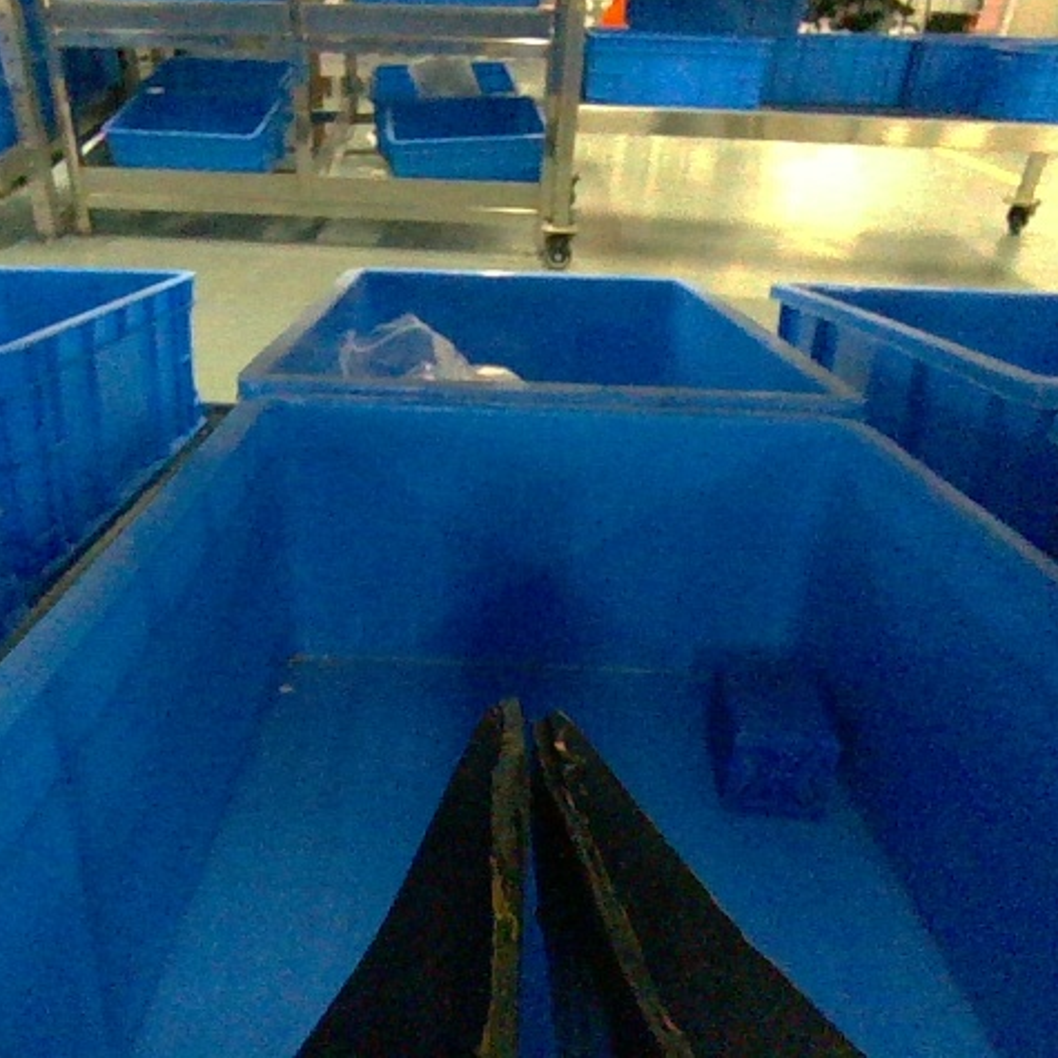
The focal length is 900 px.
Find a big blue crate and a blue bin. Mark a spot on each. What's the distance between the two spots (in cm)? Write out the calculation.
Big blue crate: at (92, 390), depth: about 69.6 cm
Blue bin: at (716, 350), depth: about 74.4 cm
Offset in the image plane: about 49.9 cm
Depth offset = 74.4 - 69.6 = 4.8 cm
Distance = sqrt(offset in the image plane^2 + depth offset^2) = sqrt(49.9^2 + 4.8^2) = 50.1 cm
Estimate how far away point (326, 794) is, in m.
0.43
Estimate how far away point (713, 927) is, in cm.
6.8
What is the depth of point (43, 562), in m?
0.62
